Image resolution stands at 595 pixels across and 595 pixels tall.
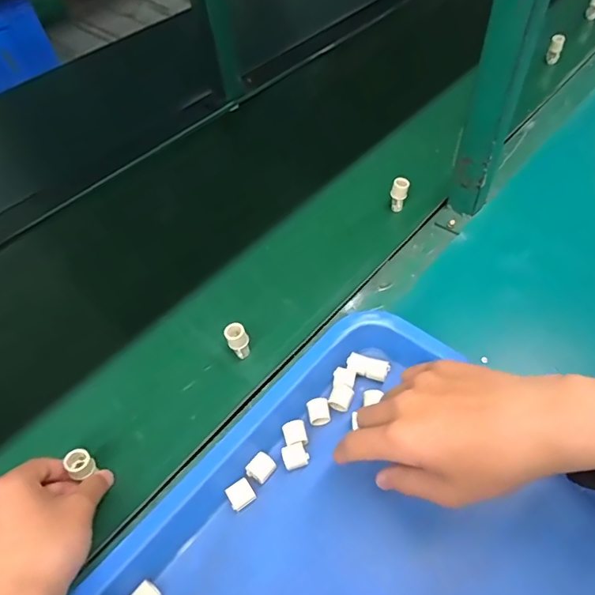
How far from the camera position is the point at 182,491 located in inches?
14.32

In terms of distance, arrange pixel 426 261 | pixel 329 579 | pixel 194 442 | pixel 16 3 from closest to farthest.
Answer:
pixel 329 579, pixel 194 442, pixel 426 261, pixel 16 3

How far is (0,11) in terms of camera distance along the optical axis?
5.977ft

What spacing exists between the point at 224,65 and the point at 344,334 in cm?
52.9

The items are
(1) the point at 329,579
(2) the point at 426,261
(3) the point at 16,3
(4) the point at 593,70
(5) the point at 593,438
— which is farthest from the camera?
(3) the point at 16,3

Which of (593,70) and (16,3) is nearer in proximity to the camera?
(593,70)

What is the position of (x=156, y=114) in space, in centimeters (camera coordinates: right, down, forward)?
(-34.4, -45.2, 117.5)

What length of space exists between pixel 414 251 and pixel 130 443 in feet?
1.20

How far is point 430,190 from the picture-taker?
1.883 ft

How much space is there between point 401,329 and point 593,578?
0.802 ft

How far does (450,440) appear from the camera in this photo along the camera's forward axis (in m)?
0.26

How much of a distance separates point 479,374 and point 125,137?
1.12 metres

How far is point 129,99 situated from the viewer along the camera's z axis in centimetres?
114.3

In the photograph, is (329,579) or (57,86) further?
(57,86)

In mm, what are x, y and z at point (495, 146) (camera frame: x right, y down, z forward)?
(215, -163, 479)

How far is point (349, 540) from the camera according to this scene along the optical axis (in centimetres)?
36.6

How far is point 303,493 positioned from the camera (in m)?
0.38

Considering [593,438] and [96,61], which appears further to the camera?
[96,61]

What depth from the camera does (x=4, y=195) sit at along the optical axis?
1.05m

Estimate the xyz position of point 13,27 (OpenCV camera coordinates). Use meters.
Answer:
(-1.068, -1.020, 1.849)

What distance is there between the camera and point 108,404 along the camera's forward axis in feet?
1.46

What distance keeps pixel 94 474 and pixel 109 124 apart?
975 mm

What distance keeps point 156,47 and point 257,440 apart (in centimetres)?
108.4
